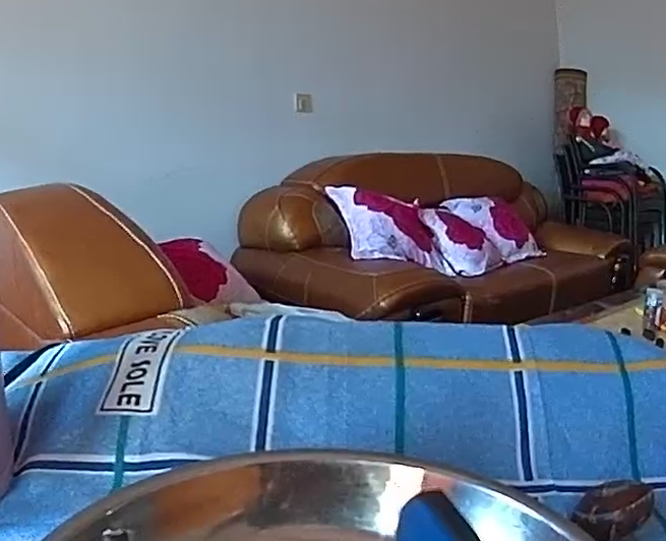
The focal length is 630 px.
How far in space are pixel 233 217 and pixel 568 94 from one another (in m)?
3.03

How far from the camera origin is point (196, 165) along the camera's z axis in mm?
2608

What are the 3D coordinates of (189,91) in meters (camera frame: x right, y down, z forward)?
(-0.580, -0.775, 2.545)

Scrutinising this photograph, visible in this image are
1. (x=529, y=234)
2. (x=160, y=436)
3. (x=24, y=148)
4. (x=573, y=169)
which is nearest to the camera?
(x=160, y=436)

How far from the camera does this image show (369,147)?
10.597 feet

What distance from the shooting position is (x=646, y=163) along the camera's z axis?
401.9 cm

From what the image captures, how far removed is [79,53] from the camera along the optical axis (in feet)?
7.25

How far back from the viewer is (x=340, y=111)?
3.08m

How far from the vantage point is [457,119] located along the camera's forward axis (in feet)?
12.02

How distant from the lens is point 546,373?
1.232ft

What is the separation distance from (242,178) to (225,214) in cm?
18.3

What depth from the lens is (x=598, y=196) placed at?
12.477 ft

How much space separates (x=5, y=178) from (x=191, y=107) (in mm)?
856

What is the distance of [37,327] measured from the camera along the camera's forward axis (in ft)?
3.82

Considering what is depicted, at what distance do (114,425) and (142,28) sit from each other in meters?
2.41

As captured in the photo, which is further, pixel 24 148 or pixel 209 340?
pixel 24 148

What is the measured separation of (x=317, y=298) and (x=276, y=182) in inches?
31.67

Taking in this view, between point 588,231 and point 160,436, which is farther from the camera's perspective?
point 588,231

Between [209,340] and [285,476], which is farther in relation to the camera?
[209,340]

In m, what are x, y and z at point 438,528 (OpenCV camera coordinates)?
(0.021, 0.044, 0.102)

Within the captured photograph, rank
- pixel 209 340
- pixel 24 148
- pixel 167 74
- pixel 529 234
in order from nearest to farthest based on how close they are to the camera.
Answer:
pixel 209 340 → pixel 24 148 → pixel 167 74 → pixel 529 234

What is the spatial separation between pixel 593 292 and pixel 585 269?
147 mm

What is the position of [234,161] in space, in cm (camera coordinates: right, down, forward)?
(-42.6, -48.7, 272.7)
